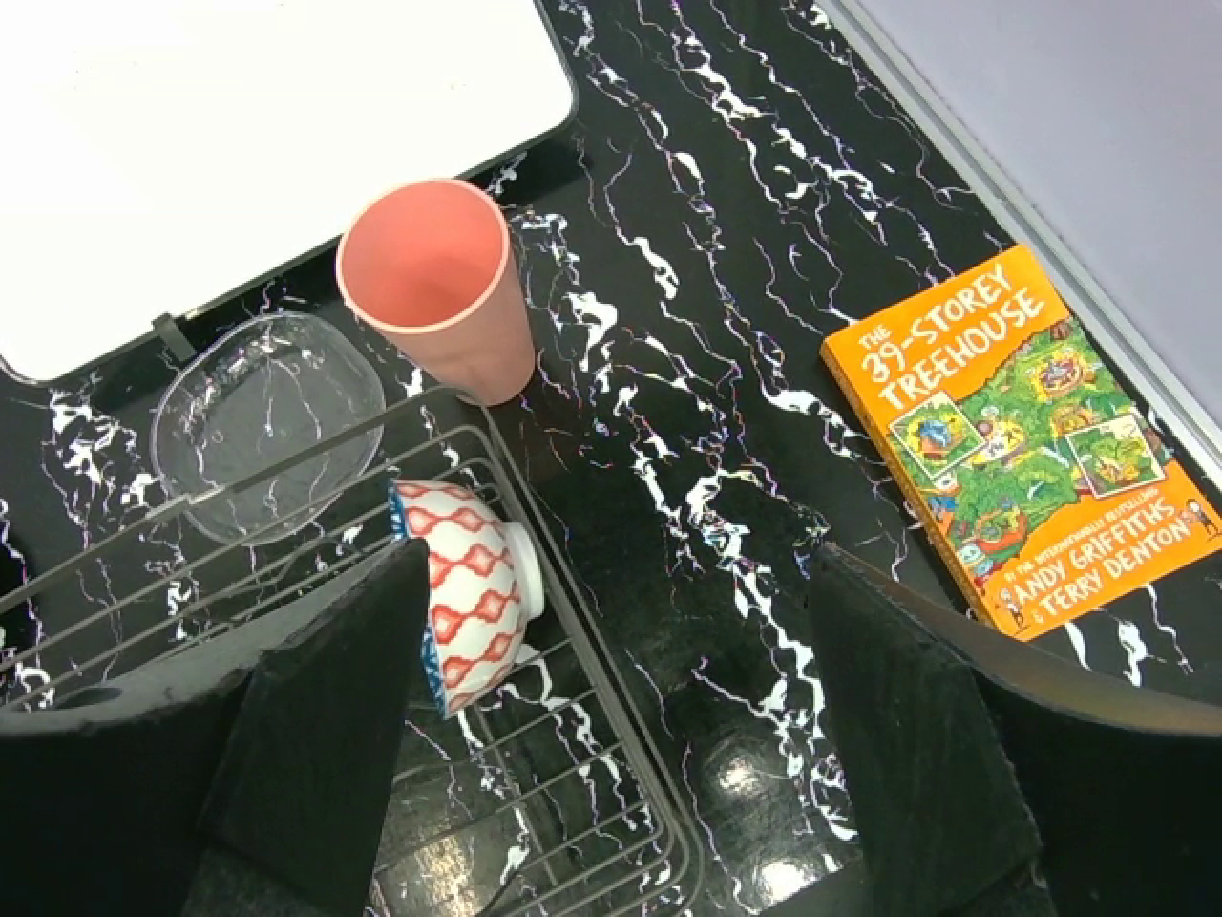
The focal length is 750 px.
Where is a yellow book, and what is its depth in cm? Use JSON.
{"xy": [1054, 505], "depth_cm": 39.9}
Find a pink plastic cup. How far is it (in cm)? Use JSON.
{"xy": [426, 268], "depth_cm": 42.5}
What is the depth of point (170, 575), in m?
0.46
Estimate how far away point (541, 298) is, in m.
0.50
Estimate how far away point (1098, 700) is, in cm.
7.4
